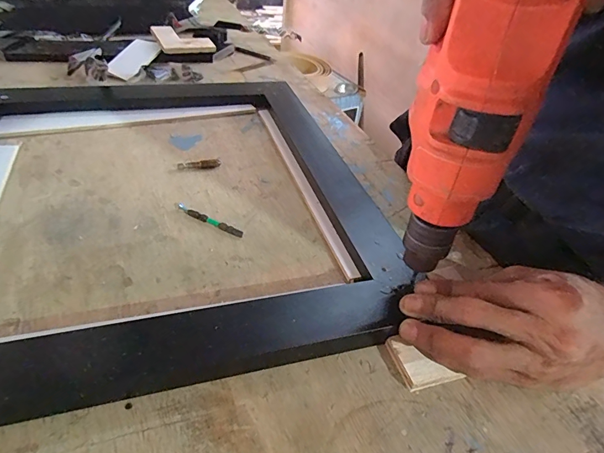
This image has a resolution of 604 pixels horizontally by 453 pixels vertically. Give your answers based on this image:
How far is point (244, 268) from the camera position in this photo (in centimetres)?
33.5

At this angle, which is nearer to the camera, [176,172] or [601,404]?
[601,404]

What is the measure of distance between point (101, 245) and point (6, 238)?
0.080m

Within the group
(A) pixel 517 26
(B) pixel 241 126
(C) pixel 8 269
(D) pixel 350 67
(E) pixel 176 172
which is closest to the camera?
(A) pixel 517 26

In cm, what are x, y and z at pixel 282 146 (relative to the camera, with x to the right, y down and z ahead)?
(-2.5, -10.0, 49.8)

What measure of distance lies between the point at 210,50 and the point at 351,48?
3.176 feet

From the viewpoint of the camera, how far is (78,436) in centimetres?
21.9

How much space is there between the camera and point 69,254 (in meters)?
0.325

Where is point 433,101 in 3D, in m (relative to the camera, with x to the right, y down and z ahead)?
(0.072, -0.069, 0.224)

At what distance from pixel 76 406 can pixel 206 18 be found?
993mm

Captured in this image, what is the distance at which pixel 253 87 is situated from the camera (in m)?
0.592

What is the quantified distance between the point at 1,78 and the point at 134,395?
0.580 metres

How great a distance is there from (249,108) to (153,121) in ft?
0.435

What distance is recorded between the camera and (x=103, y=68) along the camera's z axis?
1.782ft

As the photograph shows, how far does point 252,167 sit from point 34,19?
56.6 cm

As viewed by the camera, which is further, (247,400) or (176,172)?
(176,172)

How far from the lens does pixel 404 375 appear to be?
0.270 metres

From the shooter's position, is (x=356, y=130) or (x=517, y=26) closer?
(x=517, y=26)

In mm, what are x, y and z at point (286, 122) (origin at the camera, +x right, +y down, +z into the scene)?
(-22, -142, 547)

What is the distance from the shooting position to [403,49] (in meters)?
1.457

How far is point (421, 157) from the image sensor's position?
24.3cm

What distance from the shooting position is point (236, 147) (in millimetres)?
490

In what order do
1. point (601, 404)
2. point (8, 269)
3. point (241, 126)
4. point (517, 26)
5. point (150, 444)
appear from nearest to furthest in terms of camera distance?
point (517, 26) < point (150, 444) < point (601, 404) < point (8, 269) < point (241, 126)
